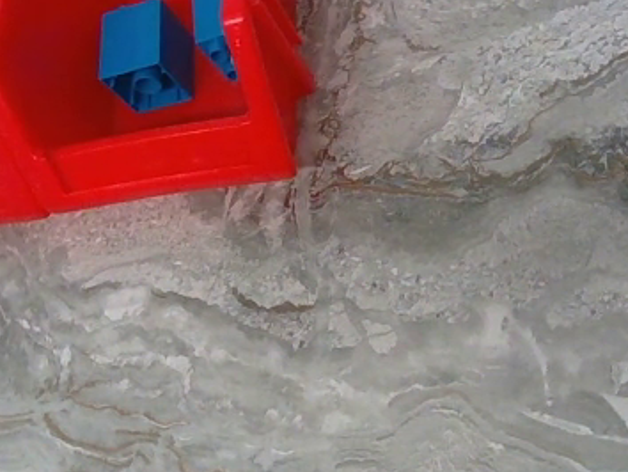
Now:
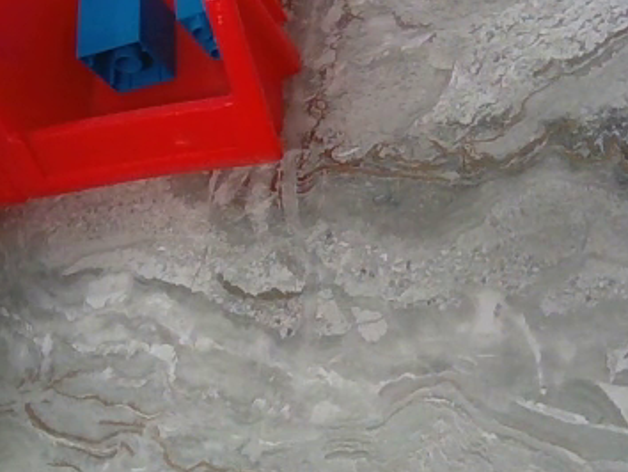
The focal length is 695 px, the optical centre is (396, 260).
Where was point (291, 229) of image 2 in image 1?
[304, 244]
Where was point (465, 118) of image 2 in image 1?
[473, 137]
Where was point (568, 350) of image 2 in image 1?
[574, 362]
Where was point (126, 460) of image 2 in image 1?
[142, 469]
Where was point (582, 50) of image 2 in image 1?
[587, 72]
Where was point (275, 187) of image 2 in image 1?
[289, 203]
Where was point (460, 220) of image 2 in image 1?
[468, 236]
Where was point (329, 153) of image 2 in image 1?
[341, 171]
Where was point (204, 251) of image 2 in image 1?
[220, 265]
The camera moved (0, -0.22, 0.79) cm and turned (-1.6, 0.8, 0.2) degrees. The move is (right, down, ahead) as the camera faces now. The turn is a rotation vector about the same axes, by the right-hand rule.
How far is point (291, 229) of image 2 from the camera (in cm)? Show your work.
Same point in image 1: (304, 244)
Lens distortion: small
With the camera's turn undone = (304, 244) rotated by (1.6, -0.8, -0.2) degrees = (294, 225)
Shift in y = 225 - 229 = -4 px, too small to triangulate
Depth ≈ 29.5 cm
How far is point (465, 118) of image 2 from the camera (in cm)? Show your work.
Same point in image 1: (473, 137)
Lens distortion: small
With the camera's turn undone = (473, 137) rotated by (1.6, -0.8, -0.2) degrees = (463, 117)
Shift in x = 463 - 465 = -2 px, too small to triangulate
Depth ≈ 28.9 cm
